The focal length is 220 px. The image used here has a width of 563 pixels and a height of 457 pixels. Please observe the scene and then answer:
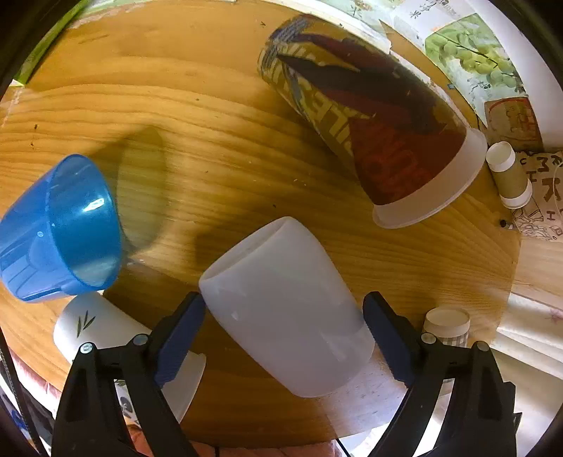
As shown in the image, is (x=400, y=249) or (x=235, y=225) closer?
(x=235, y=225)

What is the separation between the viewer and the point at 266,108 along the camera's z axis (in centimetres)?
11.9

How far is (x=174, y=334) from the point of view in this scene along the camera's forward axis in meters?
0.072

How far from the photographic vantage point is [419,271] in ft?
0.547

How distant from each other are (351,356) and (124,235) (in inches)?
5.79

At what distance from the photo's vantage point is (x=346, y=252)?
14.4 centimetres

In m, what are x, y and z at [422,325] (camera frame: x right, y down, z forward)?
(0.150, 0.097, 0.181)

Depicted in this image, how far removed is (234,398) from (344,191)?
18.5cm

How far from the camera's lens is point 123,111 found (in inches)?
3.77

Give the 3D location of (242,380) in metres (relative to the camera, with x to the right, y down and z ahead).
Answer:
(-0.031, 0.114, 0.139)

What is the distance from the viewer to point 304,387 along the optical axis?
0.326ft

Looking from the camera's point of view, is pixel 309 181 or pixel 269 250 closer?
pixel 269 250

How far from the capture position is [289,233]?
8.7 centimetres

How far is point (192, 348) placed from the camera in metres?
0.127

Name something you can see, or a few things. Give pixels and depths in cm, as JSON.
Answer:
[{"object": "wooden table", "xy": [217, 147], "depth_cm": 11.6}, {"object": "frosted white plastic cup", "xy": [284, 309], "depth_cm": 8.4}]

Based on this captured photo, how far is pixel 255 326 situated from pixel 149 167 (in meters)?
0.107

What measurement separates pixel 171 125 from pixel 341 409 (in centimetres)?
29.7

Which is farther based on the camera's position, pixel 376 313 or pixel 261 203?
pixel 261 203
